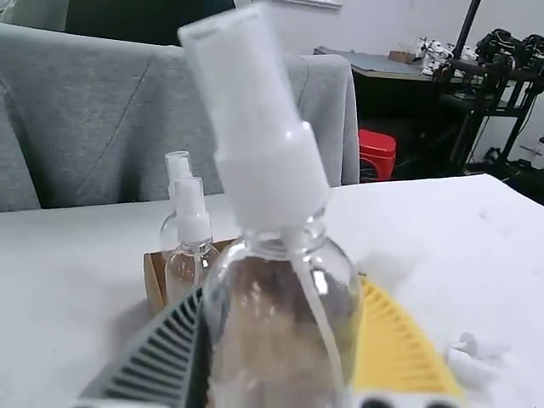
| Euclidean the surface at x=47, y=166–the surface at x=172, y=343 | 42 cm |
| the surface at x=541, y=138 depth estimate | 237 cm |
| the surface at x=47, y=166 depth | 47 cm |
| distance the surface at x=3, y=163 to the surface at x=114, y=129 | 12 cm |
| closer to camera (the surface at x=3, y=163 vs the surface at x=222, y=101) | the surface at x=222, y=101 |
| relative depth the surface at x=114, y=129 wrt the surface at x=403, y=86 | -166 cm |
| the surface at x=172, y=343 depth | 14 cm |
